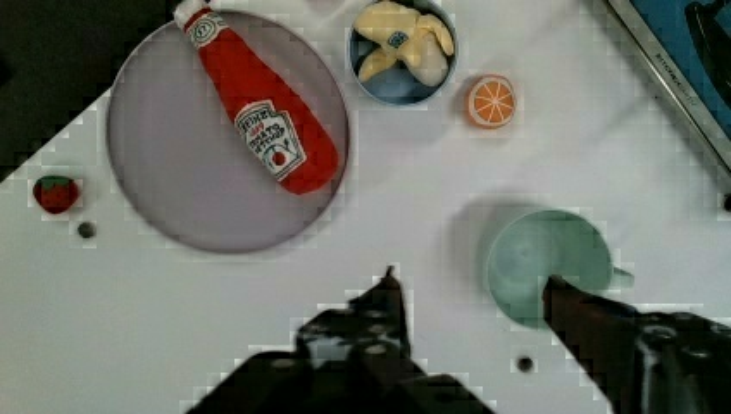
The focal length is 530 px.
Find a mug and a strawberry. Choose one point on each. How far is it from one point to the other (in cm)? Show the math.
Mug: pixel (547, 263), depth ≈ 57.1 cm
Strawberry: pixel (56, 195), depth ≈ 55.4 cm
Difference in the image plane ≈ 52.0 cm
Depth difference = 57.1 - 55.4 = 1.7 cm
Distance = √(difference in the image plane² + depth difference²) = √(52.0² + 1.7²) = 52.0 cm
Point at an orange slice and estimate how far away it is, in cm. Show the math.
Pixel: (492, 100)
Edge pixels: (490, 75), (490, 126)
Size in the image = 126 - 75 = 51 px
Real size ≈ 5.5 cm
Distance from the camera = focal length · real size / size in the image = 530 · 5.5 / 51 = 57.2 cm
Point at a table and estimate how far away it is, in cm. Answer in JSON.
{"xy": [214, 292], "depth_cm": 57.7}
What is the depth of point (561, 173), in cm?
58.2
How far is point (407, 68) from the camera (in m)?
0.563
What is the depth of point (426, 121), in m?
0.581
